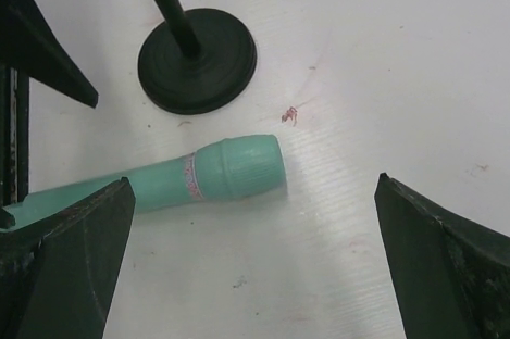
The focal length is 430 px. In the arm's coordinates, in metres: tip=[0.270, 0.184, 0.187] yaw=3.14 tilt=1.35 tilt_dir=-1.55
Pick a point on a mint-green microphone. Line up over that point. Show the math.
Mint-green microphone: at (238, 167)
Where the gripper would land: (292, 271)
Error right in the image: about -0.032 m
Error up in the image: about 0.065 m
Image right, in the arm's axes = (cos(yaw), sin(yaw)) = (cos(3.14), sin(3.14)) = (-1.000, 0.002)
Image up, in the arm's axes = (-sin(yaw), cos(yaw)) = (-0.002, -1.000)
Move = error right * image right + error up * image up = -0.032 * (-1.000, 0.002) + 0.065 * (-0.002, -1.000) = (0.032, -0.065) m
Goal = tip + move = (0.270, 0.184) + (0.032, -0.065) = (0.302, 0.119) m
Distance to move = sqrt(0.032^2 + (-0.065)^2) = 0.072 m
Lined up to begin with (within 0.02 m)? 0.072 >= 0.02, so no
